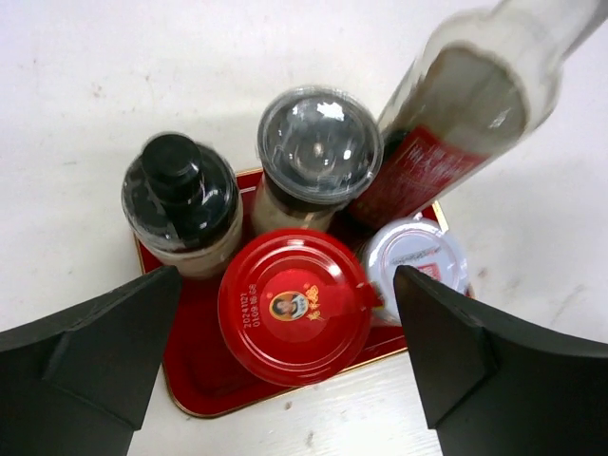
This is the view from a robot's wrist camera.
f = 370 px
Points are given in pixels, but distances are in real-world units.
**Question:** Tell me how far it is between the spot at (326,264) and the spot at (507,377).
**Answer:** 0.097 metres

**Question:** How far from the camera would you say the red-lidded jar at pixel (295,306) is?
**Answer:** 0.155 metres

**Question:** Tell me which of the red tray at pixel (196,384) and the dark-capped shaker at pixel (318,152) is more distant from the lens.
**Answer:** the red tray

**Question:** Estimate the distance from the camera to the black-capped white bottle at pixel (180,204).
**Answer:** 0.174 metres

